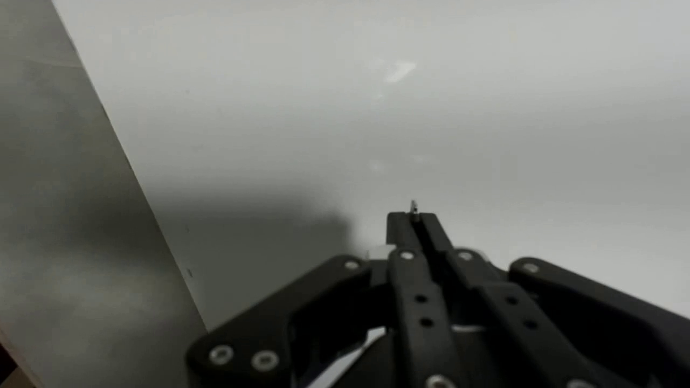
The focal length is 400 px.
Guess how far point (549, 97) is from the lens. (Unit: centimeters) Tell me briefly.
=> Relative to the camera, point (549, 97) sits at a depth of 22.9 cm.
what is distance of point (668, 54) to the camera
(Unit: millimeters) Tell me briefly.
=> The camera is separated from point (668, 54) by 221 mm.
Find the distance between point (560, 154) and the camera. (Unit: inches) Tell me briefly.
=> Point (560, 154) lies at roughly 9.7 in from the camera.
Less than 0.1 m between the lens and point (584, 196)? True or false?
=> False.
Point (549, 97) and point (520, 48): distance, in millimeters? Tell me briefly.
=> From point (549, 97) to point (520, 48) it is 35 mm.
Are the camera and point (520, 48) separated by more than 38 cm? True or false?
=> False.
